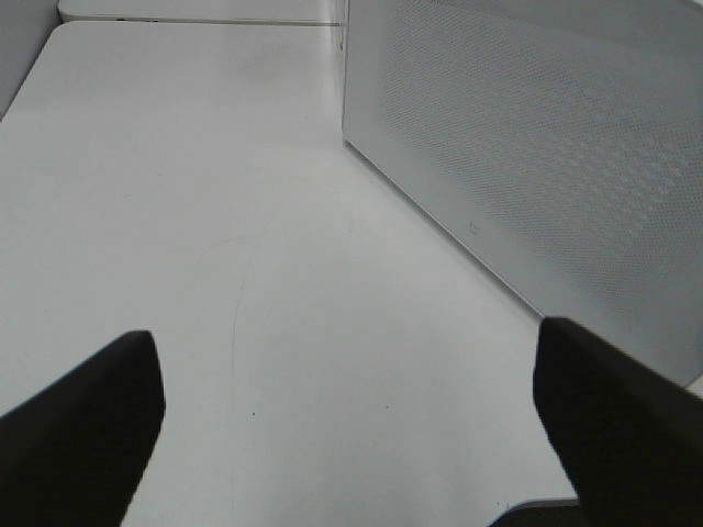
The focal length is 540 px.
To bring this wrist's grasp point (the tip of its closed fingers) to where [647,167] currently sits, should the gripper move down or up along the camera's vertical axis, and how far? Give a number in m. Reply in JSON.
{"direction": "up", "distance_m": 0.070}

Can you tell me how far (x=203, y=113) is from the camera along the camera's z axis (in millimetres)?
567

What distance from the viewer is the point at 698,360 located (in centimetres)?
31.3

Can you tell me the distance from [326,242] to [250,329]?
4.02 inches

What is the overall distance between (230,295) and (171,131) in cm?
21.7

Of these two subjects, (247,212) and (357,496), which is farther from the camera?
(247,212)

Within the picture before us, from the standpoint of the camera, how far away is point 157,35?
0.664 metres

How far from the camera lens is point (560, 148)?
0.329 meters

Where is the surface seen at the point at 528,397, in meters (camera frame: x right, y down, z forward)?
(0.123, 0.108, 0.373)

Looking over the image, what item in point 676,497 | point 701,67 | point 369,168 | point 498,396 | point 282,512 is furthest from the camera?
point 369,168

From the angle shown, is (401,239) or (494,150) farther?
(401,239)

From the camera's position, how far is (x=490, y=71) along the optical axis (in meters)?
0.349

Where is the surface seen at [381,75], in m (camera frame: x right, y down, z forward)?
(0.026, -0.135, 0.446)

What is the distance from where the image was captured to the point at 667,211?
0.290m

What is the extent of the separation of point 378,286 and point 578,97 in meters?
0.200

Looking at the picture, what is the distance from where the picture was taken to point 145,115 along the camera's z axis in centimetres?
56.1

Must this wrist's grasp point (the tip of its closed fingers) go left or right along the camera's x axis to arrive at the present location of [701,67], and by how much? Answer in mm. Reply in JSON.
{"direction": "right", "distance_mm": 159}

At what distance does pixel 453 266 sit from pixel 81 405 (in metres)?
0.380

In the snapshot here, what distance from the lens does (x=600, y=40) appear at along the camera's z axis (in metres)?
0.281

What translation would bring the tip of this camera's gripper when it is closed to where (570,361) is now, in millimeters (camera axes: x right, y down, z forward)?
(43, -8, -15)

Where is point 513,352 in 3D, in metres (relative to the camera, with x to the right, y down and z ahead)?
(0.119, 0.082, 0.395)

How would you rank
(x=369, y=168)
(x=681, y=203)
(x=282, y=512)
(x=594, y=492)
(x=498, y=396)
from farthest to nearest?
(x=369, y=168) → (x=498, y=396) → (x=282, y=512) → (x=681, y=203) → (x=594, y=492)

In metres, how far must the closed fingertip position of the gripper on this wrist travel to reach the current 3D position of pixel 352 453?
0.245

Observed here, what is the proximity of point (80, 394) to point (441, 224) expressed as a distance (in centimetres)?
40.0

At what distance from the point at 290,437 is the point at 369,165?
10.69 inches

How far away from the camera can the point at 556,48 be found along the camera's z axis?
303mm

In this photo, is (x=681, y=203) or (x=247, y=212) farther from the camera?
(x=247, y=212)
